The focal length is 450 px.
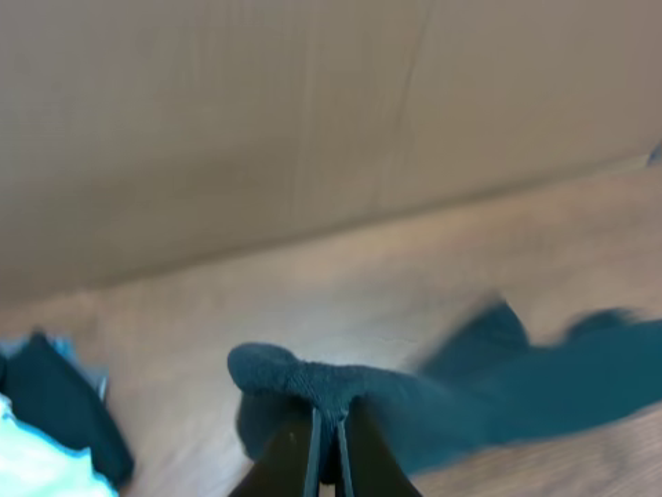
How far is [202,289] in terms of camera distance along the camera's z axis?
646 millimetres

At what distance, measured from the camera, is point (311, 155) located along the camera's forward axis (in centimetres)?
57.5

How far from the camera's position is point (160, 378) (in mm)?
561

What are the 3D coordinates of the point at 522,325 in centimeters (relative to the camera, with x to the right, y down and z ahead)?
(28.4, 11.4, 66.3)

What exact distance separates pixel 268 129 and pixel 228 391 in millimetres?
324

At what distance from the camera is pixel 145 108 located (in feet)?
1.413

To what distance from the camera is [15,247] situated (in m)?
0.517

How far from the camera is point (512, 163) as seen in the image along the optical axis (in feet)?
2.539

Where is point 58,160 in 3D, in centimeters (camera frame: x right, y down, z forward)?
(-27.1, -8.7, 44.3)

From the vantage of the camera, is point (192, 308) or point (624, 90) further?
point (624, 90)

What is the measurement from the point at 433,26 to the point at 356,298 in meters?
0.369

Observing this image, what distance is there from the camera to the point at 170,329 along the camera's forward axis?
60.4 centimetres

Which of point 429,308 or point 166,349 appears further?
point 429,308

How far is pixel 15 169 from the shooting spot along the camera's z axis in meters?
0.432

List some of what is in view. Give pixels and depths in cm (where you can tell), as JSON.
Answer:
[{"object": "cardboard wall", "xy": [301, 112], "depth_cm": 51.1}, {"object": "shirt", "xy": [606, 373]}, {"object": "fabric", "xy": [344, 380]}]

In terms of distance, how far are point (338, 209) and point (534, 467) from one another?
0.430m

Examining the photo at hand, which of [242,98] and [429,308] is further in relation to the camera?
[429,308]

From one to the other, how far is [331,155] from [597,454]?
51.0 cm
